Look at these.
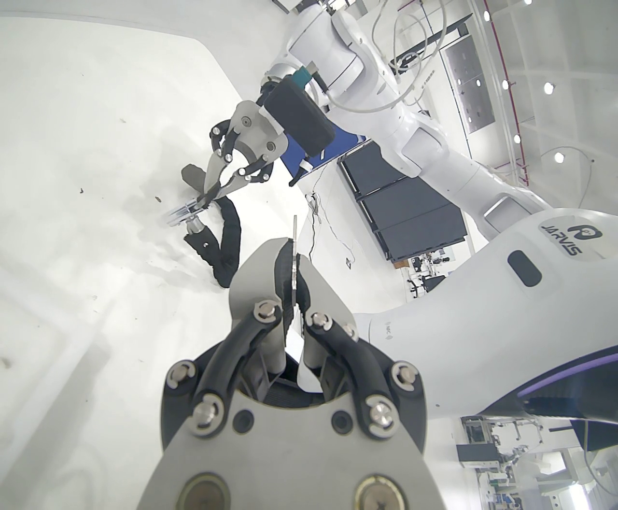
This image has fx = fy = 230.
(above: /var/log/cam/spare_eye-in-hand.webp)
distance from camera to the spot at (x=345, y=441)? Around 0.055 m.
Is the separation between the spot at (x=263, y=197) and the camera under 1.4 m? Yes.
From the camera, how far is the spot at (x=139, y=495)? Around 0.209 m.
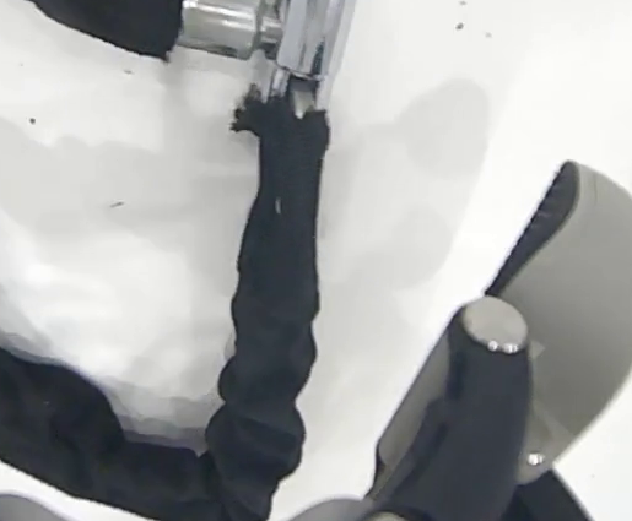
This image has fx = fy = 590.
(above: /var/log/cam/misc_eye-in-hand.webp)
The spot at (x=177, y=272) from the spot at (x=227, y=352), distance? Around 0.033 m.
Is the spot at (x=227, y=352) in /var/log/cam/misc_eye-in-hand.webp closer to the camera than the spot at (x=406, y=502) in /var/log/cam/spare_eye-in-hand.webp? No.
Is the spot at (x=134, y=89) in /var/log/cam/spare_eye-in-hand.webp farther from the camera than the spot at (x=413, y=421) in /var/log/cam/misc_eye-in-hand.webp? Yes.
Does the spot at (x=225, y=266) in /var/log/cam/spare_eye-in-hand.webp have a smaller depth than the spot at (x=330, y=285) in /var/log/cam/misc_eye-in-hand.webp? No.
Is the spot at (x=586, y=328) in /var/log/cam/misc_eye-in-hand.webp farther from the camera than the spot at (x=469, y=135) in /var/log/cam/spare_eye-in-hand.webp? No.
